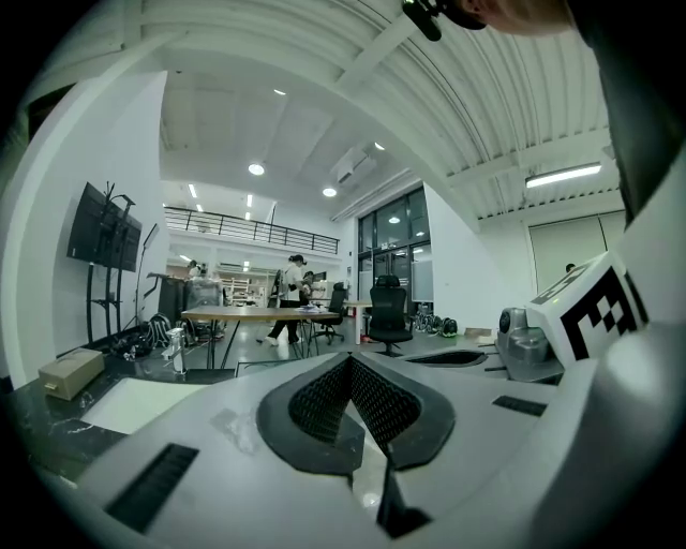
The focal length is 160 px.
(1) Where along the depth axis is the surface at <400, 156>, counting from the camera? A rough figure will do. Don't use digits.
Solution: one hundred forty-eight centimetres
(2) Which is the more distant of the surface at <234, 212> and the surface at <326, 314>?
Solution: the surface at <234, 212>
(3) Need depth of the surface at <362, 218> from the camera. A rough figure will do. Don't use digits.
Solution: six hundred ninety-two centimetres
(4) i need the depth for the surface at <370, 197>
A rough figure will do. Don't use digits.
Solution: five hundred seventy-five centimetres
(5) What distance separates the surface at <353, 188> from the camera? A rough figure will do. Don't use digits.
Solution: six hundred fifteen centimetres
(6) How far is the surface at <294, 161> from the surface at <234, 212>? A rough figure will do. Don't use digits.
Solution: three hundred ninety-three centimetres
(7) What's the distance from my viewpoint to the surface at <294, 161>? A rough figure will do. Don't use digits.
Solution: four hundred eighty-four centimetres
